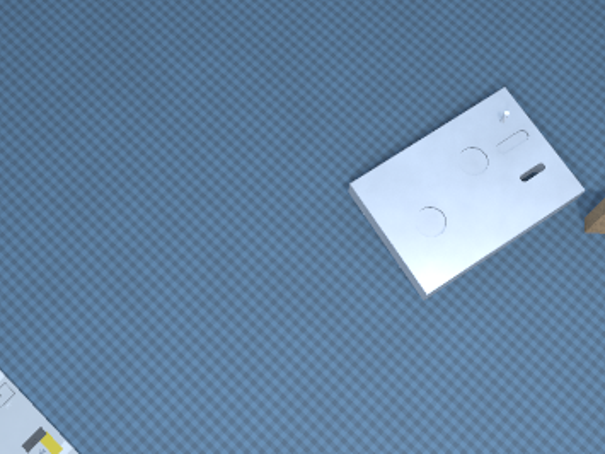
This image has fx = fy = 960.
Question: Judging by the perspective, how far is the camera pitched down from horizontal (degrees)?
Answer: Roughly 75 degrees

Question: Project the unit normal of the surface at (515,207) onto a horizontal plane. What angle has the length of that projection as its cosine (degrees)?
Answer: Roughly 90 degrees

